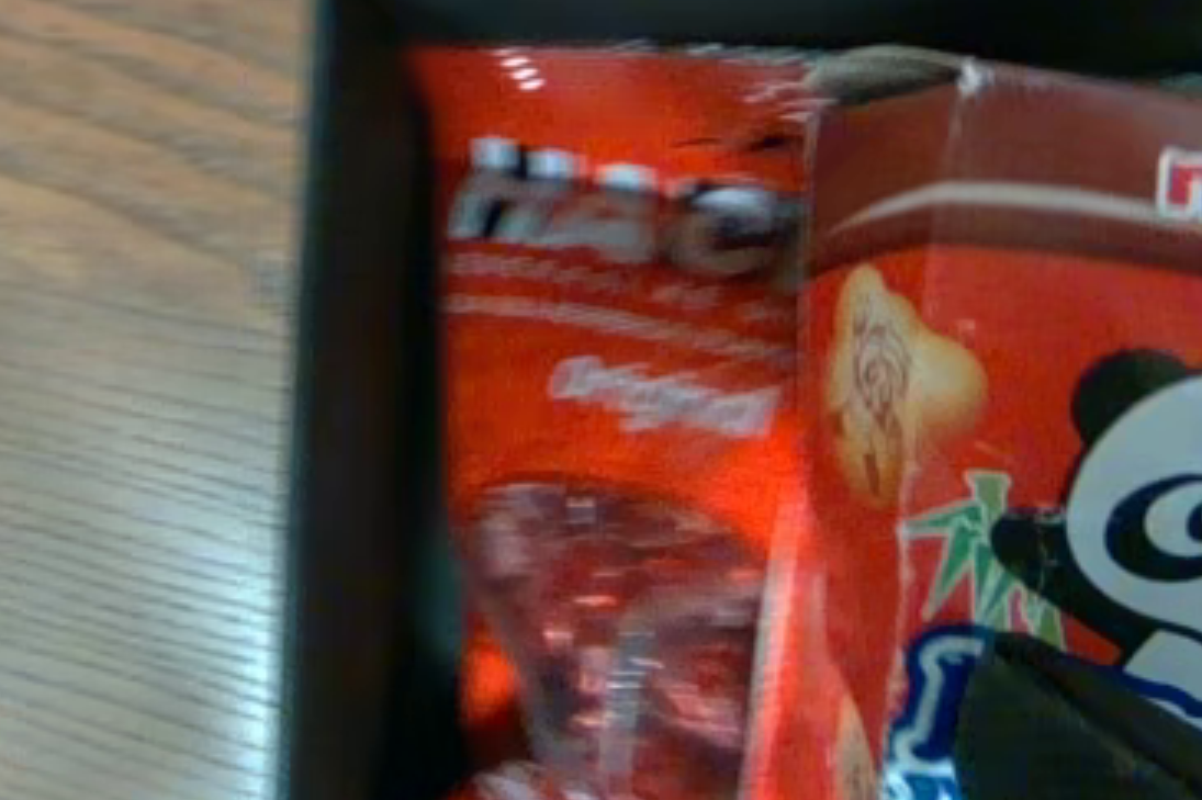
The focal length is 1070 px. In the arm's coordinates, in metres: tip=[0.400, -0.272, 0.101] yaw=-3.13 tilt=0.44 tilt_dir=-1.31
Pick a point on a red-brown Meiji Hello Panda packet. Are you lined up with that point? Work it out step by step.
Red-brown Meiji Hello Panda packet: at (1154, 314)
Spot straight below the gripper: (501, 516)
Offset right in the picture ≈ 0.066 m
Offset up in the picture ≈ 0.034 m
Picture right, in the arm's axes = (cos(yaw), sin(yaw)) = (cos(-3.13), sin(-3.13)) = (-1.000, -0.012)
Picture up, in the arm's axes = (-sin(yaw), cos(yaw)) = (0.012, -1.000)
Move = offset right × picture right + offset up × picture up = 0.066 × (-1.000, -0.012) + 0.034 × (0.012, -1.000) = (-0.066, -0.035) m
Target = tip + move = (0.400, -0.272) + (-0.066, -0.035) = (0.334, -0.307) m
Distance to move = √((-0.066)² + (-0.035)²) = 0.075 m
Lined up (within 0.02 m)? 0.075 ≥ 0.02, so no
